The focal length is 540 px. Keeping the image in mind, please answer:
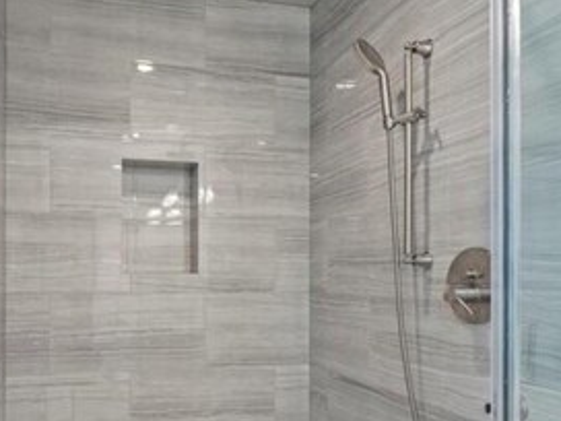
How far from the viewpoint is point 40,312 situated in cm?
213

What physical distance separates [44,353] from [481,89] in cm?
184

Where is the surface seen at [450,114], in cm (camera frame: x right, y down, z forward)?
(48, -27, 176)

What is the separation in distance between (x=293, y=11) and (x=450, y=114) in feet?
4.02

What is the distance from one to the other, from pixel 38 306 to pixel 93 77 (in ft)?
3.29

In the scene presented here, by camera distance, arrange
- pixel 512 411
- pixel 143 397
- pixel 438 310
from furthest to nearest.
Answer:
1. pixel 143 397
2. pixel 438 310
3. pixel 512 411

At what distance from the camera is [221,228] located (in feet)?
8.04

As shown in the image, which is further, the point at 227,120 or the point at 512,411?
the point at 227,120

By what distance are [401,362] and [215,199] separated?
42.2 inches

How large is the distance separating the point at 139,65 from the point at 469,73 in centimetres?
137

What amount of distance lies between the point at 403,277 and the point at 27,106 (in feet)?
5.37

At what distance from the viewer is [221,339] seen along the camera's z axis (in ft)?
7.85

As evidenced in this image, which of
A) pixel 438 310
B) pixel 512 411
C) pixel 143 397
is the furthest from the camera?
pixel 143 397

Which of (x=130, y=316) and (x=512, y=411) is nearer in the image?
(x=512, y=411)

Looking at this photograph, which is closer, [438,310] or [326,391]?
[438,310]

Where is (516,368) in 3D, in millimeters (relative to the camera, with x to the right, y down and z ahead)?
(408, 285, 999)

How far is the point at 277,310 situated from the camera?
250 centimetres

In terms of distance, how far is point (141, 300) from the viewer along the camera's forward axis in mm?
2297

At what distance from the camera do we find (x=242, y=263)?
2472 millimetres

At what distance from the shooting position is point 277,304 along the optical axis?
8.23 feet

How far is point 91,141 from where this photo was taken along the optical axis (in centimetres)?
230

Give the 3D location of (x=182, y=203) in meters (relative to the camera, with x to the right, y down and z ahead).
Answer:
(-0.47, -0.02, 2.51)

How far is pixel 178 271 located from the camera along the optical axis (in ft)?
7.91
